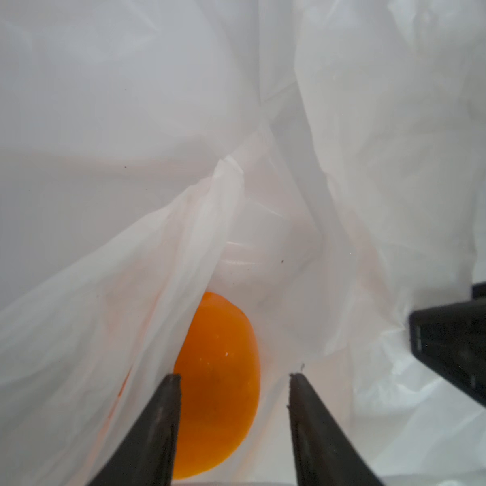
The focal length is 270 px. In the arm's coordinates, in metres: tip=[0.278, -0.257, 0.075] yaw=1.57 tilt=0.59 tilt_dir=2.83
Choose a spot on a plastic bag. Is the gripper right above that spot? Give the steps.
Plastic bag: pixel (43, 120)
Spot straight below the gripper: (210, 341)
Gap right in the picture ~ -0.093 m
Gap up in the picture ~ 0.116 m
Picture right, in the arm's axes = (cos(yaw), sin(yaw)) = (cos(1.57), sin(1.57)) = (0.001, 1.000)
Picture up, in the arm's axes = (-sin(yaw), cos(yaw)) = (-1.000, 0.001)
Move = gap right * picture right + gap up * picture up = -0.093 * (0.001, 1.000) + 0.116 * (-1.000, 0.001) = (-0.116, -0.093) m
New position = tip + move = (0.278, -0.257) + (-0.116, -0.093) = (0.162, -0.350) m
Length of the move = sqrt((-0.116)**2 + (-0.093)**2) = 0.149 m
Lined up (within 0.02 m)? 0.149 >= 0.02, so no
